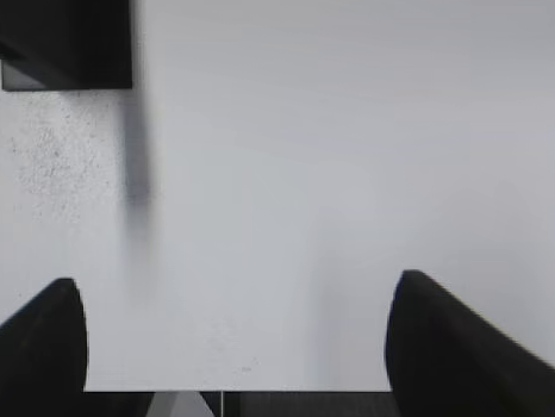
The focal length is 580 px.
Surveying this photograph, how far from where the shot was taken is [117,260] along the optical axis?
0.353 metres

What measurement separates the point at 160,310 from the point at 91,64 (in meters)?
0.155

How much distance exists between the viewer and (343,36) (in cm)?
35.8

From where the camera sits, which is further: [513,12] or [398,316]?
[513,12]

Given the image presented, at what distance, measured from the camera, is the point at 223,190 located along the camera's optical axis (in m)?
0.356

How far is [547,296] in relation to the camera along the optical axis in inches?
14.39

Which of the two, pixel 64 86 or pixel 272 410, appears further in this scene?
pixel 272 410

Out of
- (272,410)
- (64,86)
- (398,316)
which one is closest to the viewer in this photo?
(398,316)

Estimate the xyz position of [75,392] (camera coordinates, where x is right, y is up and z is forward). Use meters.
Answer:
(-0.039, -0.036, 0.112)

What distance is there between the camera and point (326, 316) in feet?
1.180

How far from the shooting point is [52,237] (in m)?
0.352

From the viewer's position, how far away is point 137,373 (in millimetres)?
355

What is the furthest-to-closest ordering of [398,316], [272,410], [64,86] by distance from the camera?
[272,410]
[64,86]
[398,316]

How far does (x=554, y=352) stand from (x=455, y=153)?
0.134 m

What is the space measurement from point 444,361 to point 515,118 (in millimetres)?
302

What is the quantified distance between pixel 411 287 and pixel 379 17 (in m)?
0.282

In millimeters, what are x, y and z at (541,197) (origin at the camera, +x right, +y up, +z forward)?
(158, 7, 364)

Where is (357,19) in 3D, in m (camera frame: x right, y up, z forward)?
(0.049, 0.115, 0.359)

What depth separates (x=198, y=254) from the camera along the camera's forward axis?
14.00 inches

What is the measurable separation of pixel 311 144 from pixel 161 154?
92 mm

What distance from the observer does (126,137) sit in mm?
353

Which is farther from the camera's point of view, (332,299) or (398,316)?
(332,299)

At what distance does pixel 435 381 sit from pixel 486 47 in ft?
1.009
